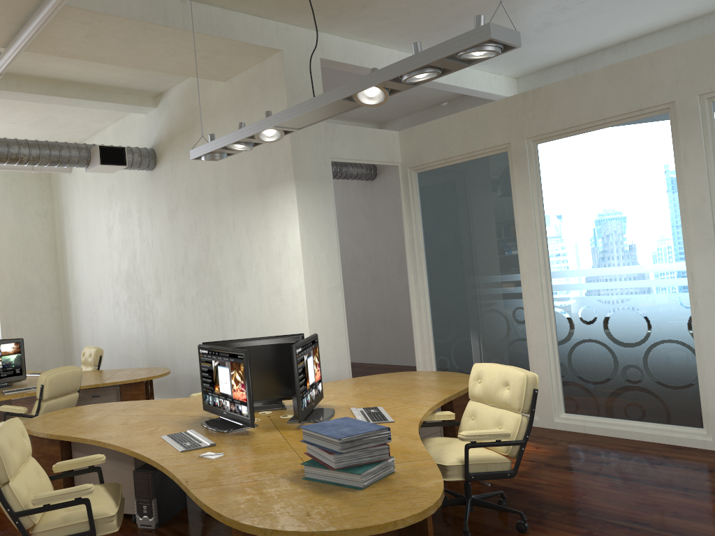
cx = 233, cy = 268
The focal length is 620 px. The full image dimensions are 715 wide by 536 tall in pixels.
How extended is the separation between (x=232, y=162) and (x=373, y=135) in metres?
1.67

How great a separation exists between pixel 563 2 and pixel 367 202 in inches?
214

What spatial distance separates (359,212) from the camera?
11912mm

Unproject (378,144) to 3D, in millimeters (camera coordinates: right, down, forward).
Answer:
(1702, -1453, 7302)

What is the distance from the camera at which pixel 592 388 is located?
19.6 ft

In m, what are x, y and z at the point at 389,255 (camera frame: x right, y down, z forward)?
(2.87, -0.24, 11.39)

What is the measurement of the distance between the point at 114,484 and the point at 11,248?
8441 millimetres

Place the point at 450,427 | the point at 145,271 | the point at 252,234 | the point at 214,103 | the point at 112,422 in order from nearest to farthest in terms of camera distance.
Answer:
the point at 112,422 < the point at 450,427 < the point at 252,234 < the point at 214,103 < the point at 145,271

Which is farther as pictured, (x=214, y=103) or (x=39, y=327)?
(x=39, y=327)

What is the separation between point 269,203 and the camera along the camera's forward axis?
22.3 ft

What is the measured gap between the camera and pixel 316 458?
3.08 metres

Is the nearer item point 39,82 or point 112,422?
point 112,422

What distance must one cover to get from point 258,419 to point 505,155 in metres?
4.09

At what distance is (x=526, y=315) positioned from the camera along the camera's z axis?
640cm

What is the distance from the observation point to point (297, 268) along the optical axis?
6.51 metres

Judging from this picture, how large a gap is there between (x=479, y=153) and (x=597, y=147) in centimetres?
118

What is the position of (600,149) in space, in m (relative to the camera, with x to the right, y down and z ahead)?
(3.43, -1.12, 5.80)

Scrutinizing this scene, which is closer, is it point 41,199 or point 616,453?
point 616,453

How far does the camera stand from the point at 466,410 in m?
4.43

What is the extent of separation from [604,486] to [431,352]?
2.91 meters

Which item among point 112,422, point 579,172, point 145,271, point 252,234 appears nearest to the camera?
point 112,422

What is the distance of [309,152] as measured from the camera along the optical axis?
663 cm

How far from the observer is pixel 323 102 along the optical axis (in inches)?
166
